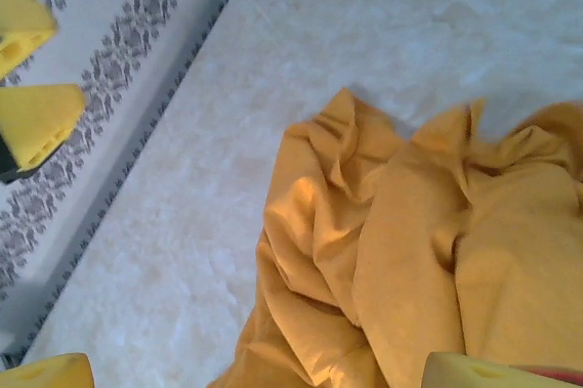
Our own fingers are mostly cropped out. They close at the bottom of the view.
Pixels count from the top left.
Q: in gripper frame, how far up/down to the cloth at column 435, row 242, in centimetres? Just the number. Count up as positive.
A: -5.4
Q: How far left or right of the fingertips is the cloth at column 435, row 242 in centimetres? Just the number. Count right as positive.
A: 11.8
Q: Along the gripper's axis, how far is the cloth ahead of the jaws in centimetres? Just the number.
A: 16.2
